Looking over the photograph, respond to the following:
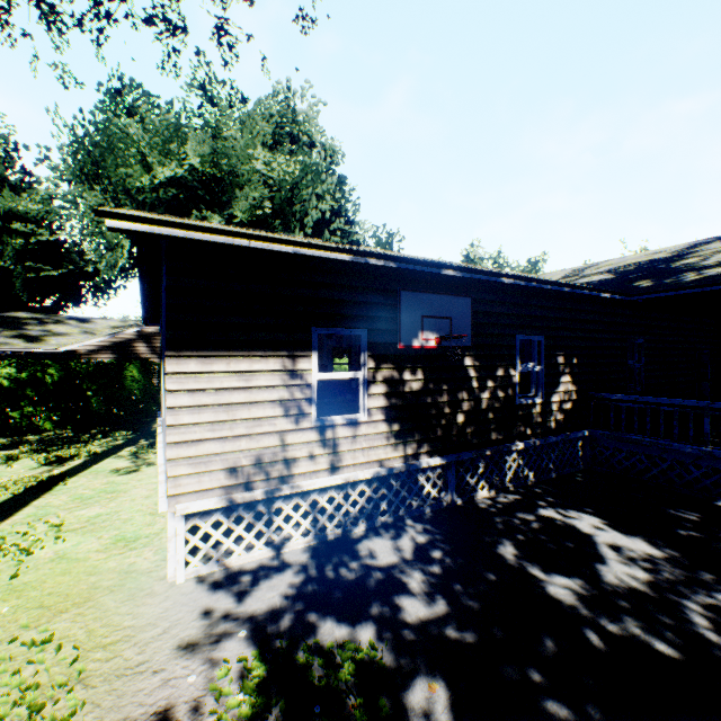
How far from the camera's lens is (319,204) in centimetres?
2477

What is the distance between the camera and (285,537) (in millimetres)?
6148

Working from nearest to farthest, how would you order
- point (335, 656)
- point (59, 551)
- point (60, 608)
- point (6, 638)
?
point (335, 656) → point (6, 638) → point (60, 608) → point (59, 551)

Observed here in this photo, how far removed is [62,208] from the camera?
39.9 meters

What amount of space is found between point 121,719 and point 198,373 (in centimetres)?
349

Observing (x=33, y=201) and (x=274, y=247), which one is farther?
(x=33, y=201)

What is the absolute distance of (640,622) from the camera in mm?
4152

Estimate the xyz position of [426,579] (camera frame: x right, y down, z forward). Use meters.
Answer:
(0.91, 3.02, 4.97)

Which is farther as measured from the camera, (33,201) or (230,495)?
(33,201)

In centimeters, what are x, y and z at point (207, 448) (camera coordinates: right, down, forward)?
(-216, 125, 510)

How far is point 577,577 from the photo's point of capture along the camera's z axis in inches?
197

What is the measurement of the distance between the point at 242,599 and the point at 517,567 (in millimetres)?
3845

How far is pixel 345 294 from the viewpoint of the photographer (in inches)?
242

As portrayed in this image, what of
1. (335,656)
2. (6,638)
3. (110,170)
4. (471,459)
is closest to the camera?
(335,656)

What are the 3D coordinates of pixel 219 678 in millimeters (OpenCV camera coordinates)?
(-1350, 3038, 3441)

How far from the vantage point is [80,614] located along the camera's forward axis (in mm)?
4336

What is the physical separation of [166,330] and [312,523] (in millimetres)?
4249

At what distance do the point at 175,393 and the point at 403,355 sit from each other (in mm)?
3856

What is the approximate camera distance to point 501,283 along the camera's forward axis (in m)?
6.38

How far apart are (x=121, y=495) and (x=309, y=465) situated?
5261 millimetres

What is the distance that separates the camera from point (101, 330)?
74.0ft

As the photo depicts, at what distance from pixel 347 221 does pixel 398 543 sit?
87.9 ft

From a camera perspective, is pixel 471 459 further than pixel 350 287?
Yes
